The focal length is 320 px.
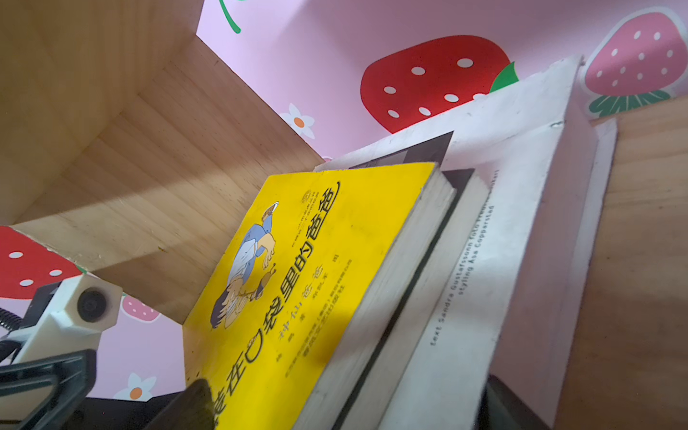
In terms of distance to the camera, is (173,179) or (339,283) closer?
(339,283)

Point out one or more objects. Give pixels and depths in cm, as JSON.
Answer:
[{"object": "thick white book", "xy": [477, 257], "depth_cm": 10.6}, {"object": "dark-covered book", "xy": [460, 179], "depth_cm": 12.4}, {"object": "yellow cartoon book", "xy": [288, 282], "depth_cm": 16.4}]

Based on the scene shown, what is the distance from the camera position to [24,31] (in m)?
0.12

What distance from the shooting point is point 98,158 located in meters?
0.24

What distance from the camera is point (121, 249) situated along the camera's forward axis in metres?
0.25

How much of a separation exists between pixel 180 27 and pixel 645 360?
0.32m

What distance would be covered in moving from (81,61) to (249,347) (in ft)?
0.51

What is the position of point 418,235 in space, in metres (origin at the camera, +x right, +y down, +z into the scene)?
(0.027, 0.007, 0.117)

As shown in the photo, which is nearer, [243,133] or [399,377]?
[399,377]

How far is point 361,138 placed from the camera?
479 mm

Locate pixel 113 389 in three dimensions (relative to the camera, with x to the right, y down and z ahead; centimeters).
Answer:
(-39.6, 28.0, 55.7)

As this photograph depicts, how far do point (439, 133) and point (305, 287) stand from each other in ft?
0.35

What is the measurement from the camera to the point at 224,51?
0.46 meters

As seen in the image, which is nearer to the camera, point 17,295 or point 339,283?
point 339,283

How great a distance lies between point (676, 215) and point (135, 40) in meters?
0.28

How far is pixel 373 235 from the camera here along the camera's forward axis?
0.421 feet

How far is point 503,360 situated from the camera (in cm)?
9.4

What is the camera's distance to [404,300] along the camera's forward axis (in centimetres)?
11.1
